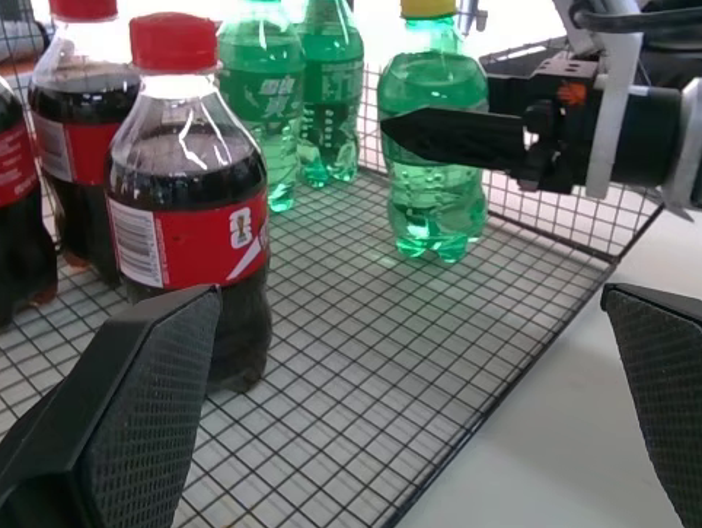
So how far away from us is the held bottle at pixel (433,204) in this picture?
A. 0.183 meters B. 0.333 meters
B
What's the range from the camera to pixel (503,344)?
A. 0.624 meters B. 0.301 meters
B
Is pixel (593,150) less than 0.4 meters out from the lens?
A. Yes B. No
A
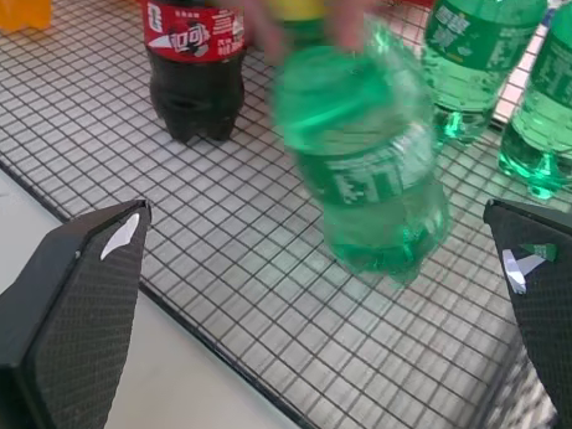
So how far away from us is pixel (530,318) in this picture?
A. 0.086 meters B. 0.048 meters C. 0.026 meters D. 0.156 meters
A
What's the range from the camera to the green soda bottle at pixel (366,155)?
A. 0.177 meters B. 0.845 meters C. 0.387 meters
A
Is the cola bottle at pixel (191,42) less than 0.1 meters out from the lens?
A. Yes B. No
B
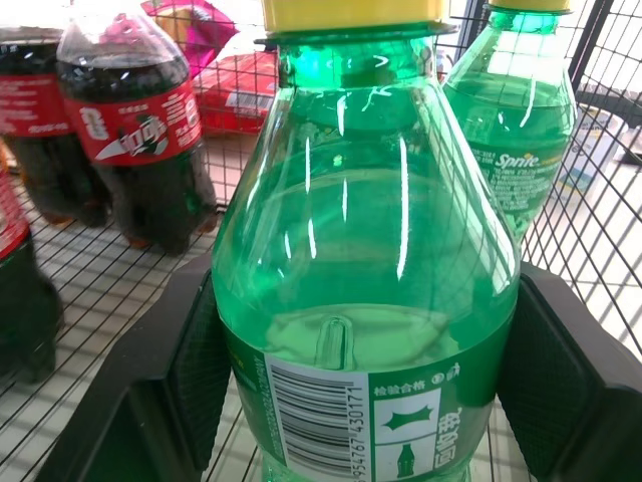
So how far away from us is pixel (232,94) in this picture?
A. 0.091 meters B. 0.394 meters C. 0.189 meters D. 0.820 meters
B
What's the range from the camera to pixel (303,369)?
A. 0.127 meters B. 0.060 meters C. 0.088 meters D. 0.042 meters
B
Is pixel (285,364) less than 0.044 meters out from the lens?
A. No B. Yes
A
